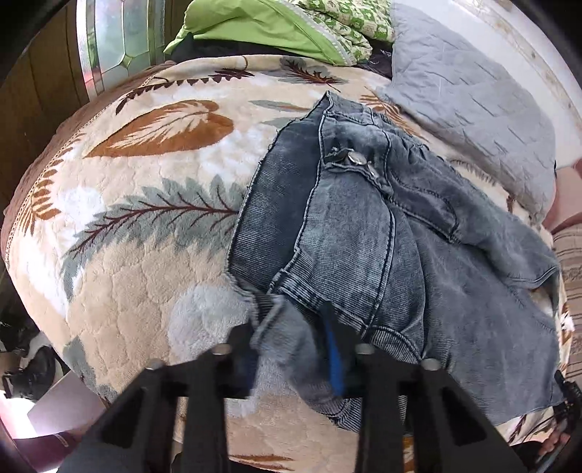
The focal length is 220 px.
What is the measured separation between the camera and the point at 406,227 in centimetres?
14.9

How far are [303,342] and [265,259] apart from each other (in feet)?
0.169

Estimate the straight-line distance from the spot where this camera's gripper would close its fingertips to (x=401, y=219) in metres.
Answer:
0.105

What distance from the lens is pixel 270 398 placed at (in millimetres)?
106

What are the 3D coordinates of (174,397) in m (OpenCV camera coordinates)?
(-0.042, 0.054, 0.061)

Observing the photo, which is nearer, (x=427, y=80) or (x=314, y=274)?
(x=314, y=274)

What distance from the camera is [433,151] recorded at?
0.303 meters

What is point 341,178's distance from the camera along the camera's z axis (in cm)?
15.4

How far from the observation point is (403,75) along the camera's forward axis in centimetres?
34.5

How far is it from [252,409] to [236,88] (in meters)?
0.359

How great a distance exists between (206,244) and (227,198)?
3.8 centimetres

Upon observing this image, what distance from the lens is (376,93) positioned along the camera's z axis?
355 millimetres

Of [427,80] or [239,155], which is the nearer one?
[239,155]

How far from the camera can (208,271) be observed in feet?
0.420

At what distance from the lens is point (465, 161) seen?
341mm

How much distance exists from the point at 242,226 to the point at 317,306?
64 mm

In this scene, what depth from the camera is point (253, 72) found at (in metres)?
0.297

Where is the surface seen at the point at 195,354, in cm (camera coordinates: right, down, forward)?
(-5.5, 6.1, 11.2)

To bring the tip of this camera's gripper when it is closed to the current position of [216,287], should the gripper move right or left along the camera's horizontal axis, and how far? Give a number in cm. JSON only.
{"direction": "left", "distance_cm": 4.3}

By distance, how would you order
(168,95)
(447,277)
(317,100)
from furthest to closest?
(317,100)
(168,95)
(447,277)

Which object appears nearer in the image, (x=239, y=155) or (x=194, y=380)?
(x=194, y=380)

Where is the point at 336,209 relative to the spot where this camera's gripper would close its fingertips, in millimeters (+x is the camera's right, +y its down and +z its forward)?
(30, -61, 9)

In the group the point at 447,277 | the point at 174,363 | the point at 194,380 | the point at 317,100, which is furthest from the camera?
the point at 317,100

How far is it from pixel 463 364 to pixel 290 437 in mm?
142

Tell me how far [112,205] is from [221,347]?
0.464 feet

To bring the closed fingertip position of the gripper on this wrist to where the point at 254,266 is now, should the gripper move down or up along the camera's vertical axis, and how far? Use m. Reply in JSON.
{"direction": "up", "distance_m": 0.026}

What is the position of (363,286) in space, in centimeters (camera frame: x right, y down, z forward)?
(4.1, 2.0, 11.8)
